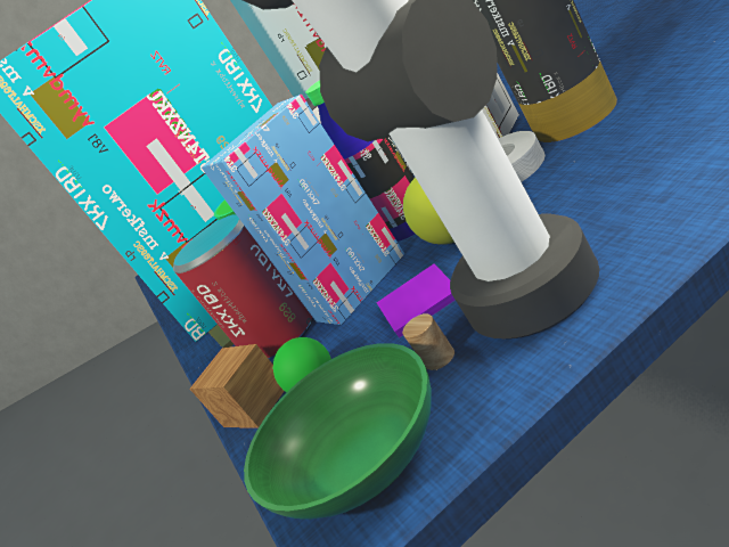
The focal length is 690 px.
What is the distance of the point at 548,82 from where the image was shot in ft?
1.923

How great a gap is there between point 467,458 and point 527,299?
99 mm

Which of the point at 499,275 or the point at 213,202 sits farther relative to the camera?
the point at 213,202

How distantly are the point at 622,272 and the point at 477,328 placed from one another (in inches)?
3.63

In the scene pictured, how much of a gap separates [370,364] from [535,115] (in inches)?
11.75

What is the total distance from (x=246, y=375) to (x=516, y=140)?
31.5cm

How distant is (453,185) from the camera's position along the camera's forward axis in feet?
1.278

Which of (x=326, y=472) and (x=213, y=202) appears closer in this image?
(x=326, y=472)

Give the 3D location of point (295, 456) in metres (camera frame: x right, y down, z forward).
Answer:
(-0.043, 0.115, 0.431)

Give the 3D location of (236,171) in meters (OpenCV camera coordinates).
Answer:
(-0.094, -0.075, 0.504)

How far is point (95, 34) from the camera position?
616 millimetres

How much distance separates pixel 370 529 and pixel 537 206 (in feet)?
0.952

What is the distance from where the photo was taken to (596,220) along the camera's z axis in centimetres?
48.2

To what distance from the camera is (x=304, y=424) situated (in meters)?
0.446

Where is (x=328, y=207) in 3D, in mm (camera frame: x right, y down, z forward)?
(-29, -53, 554)

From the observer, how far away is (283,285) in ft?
1.874

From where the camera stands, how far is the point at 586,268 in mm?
413

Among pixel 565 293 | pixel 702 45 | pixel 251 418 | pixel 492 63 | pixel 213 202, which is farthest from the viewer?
pixel 213 202

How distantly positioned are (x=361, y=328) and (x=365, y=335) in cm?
1.2

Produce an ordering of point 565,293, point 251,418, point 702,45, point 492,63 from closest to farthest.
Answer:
point 492,63 < point 565,293 < point 251,418 < point 702,45

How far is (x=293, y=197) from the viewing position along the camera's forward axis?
534 millimetres

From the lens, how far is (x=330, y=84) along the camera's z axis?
15.16 inches

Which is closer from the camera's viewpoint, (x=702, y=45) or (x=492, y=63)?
(x=492, y=63)
